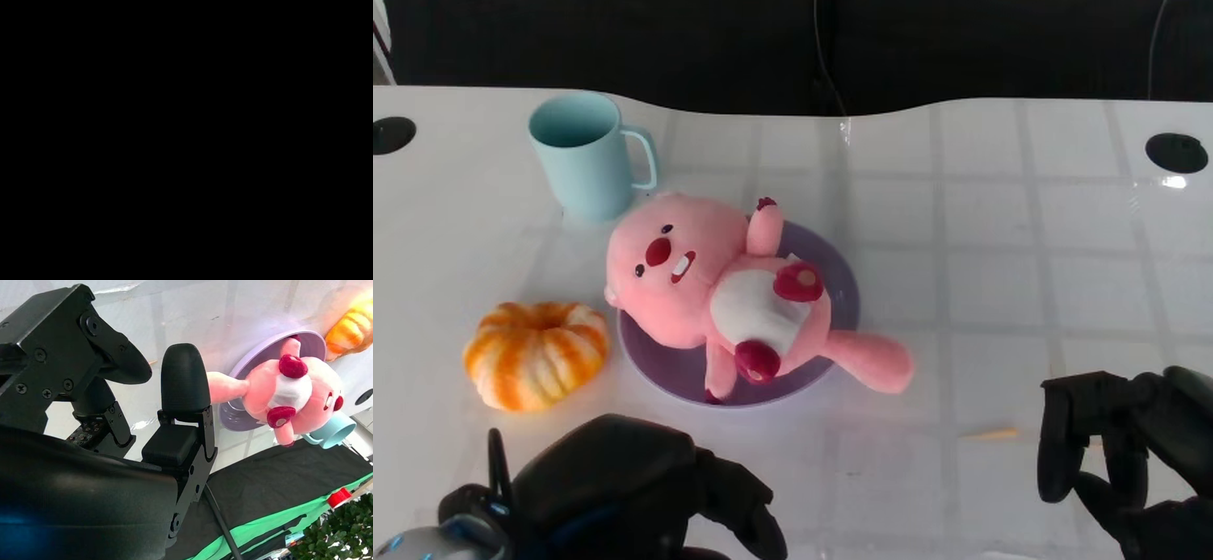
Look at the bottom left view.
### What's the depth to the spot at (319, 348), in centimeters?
Depth: 37.2 cm.

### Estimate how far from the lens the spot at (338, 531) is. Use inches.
The spot at (338, 531) sits about 154.8 in away.

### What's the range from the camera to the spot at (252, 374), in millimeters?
Maybe 317 mm.

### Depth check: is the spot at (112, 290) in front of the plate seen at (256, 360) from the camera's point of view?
yes

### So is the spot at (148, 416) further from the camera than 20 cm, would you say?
yes

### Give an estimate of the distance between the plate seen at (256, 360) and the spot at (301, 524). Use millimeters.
Close to 1179 mm.

